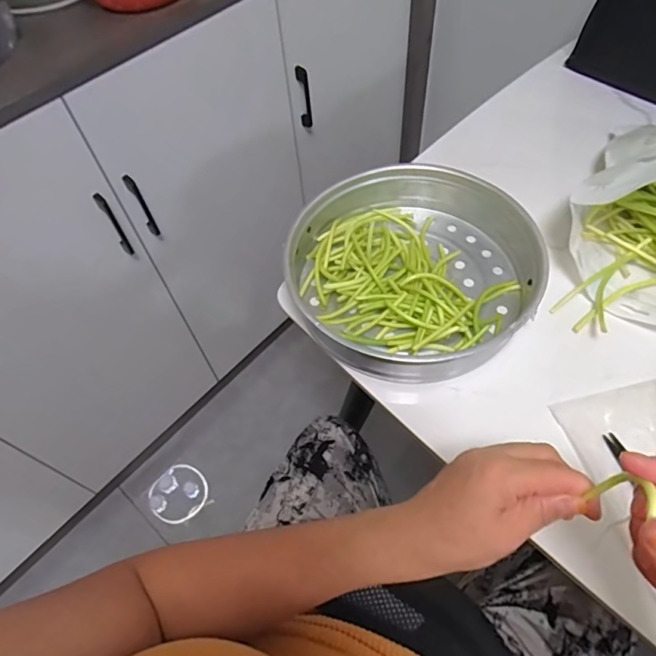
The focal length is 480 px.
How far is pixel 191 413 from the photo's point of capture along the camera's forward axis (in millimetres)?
1249

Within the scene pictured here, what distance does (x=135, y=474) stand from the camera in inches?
47.24

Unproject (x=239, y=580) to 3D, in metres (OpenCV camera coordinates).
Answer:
(-0.057, 0.163, 0.310)

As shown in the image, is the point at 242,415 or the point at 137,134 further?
the point at 242,415

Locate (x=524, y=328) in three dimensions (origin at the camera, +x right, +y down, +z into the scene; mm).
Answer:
(207, 0, 505)

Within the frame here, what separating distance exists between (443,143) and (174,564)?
0.638m

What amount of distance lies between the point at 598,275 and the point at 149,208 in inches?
26.10

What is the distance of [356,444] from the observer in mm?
730

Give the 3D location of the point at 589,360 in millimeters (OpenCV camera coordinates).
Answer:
(263, 32, 482)

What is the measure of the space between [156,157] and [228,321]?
474 mm

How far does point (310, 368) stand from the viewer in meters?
1.327

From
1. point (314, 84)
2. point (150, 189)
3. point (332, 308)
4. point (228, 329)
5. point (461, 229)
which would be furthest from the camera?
point (228, 329)

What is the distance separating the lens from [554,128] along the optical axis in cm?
82.0

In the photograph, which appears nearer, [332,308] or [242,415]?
[332,308]

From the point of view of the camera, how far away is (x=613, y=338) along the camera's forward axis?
49.1 centimetres

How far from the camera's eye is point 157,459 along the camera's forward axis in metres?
1.238

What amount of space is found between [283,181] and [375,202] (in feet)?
1.530

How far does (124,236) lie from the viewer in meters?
0.794

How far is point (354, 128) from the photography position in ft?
3.616

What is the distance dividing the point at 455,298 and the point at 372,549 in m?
0.293

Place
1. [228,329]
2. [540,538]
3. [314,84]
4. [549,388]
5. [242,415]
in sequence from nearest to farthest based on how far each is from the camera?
[540,538], [549,388], [314,84], [228,329], [242,415]

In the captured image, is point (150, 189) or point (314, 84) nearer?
point (150, 189)

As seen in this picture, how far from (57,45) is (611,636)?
101.8cm
